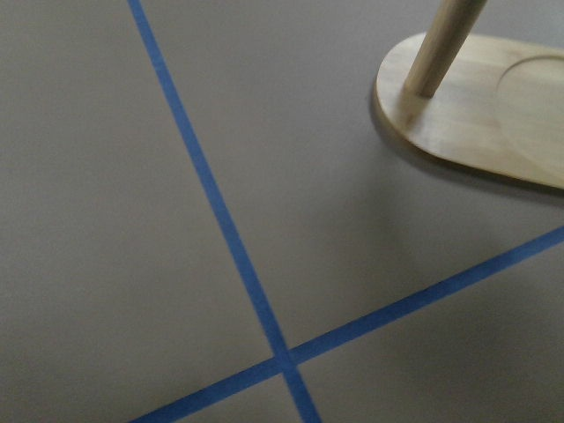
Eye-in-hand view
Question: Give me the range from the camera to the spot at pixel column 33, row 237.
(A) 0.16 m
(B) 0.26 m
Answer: B

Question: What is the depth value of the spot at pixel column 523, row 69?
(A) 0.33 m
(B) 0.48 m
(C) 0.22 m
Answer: A

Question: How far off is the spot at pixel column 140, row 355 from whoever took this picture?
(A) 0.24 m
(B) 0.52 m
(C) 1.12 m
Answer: A

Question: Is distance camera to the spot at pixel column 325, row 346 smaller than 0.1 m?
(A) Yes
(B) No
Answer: B

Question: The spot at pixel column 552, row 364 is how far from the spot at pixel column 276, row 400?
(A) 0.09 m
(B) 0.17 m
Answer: B

